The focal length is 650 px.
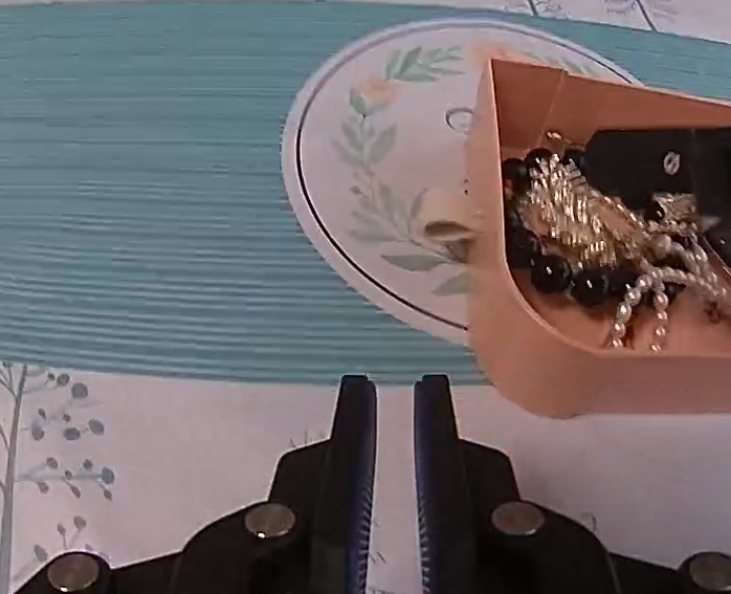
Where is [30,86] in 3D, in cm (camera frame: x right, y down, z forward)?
(-17.5, -10.3, 28.7)

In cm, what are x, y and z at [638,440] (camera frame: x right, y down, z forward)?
(9.6, 5.3, 21.1)

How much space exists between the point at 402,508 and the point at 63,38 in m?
0.297

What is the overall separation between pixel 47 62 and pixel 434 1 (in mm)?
221

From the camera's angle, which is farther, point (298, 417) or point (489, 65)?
point (489, 65)

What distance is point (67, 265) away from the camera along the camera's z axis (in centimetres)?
23.5

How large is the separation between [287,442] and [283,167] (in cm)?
12.0

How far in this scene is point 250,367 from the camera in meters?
0.219

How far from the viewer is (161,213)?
0.251m

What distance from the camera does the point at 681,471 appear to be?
0.670 ft

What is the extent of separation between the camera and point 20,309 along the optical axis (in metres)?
0.223

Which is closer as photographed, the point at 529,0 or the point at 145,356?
the point at 145,356

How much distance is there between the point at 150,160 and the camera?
0.265 m

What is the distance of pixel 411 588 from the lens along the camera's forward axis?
18.3cm

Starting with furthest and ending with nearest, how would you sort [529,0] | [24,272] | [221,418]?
[529,0] > [24,272] > [221,418]

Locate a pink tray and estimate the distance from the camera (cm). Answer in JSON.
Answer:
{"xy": [687, 377], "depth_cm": 18.8}

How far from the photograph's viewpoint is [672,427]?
0.213 metres

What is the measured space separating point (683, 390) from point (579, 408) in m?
0.036

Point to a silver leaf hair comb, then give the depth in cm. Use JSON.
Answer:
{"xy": [572, 210], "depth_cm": 23.4}
